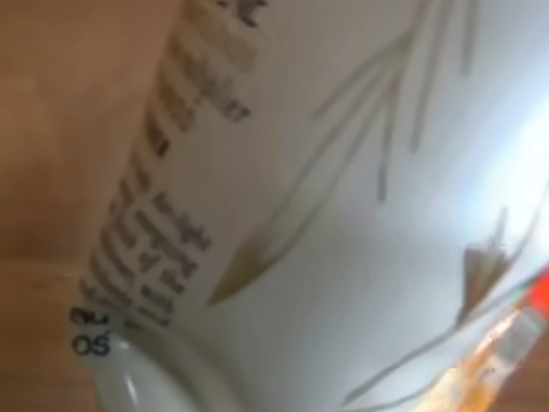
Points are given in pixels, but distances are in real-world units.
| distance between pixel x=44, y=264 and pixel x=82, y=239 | 0.030 m. |
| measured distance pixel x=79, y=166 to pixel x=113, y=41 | 0.090 m. |
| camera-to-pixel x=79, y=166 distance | 0.408 m. |
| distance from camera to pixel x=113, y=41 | 0.421 m. |
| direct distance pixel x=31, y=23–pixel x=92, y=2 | 0.044 m. |
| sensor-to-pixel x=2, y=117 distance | 0.399 m. |
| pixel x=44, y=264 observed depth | 0.398 m. |
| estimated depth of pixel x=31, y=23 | 0.409 m. |
